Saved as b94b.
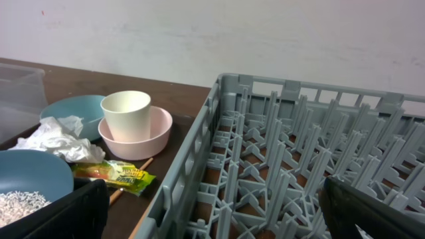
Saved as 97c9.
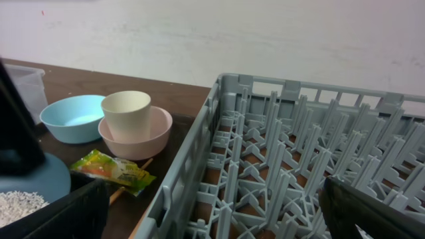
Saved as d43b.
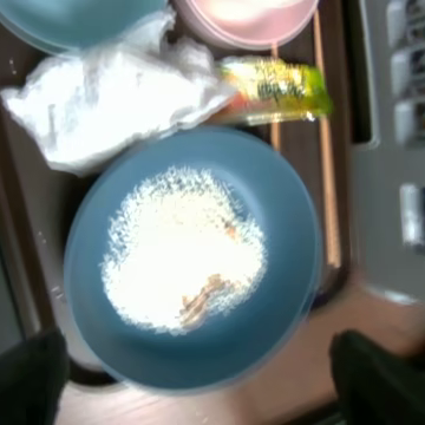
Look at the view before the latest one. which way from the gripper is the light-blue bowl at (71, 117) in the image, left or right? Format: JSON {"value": "left"}
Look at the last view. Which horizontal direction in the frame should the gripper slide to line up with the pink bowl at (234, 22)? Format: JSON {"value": "right"}
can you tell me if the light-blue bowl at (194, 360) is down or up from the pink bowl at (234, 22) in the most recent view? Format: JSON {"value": "down"}
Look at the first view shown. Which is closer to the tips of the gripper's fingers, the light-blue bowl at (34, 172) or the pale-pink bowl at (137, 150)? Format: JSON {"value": "pale-pink bowl"}
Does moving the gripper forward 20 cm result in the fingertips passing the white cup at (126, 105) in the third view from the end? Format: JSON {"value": false}
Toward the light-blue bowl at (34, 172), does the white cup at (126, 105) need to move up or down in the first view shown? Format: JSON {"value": "down"}
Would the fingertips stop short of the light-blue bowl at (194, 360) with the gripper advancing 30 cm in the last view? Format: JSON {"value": false}
